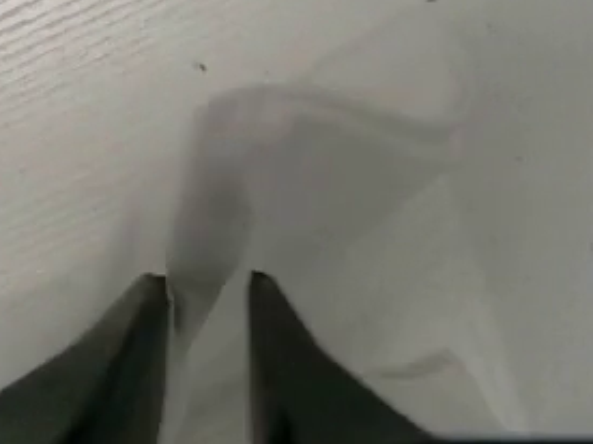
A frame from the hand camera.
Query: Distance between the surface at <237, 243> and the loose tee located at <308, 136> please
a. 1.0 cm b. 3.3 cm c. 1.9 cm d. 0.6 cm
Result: b
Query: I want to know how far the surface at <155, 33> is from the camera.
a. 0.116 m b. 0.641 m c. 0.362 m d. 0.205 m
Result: d
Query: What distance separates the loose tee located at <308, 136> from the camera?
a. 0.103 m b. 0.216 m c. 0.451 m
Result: b
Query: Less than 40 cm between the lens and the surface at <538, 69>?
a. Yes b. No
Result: a
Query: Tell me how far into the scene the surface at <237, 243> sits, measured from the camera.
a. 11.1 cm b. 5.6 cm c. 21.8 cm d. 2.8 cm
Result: c
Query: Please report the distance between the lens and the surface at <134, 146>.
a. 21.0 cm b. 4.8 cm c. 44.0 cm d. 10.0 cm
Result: a
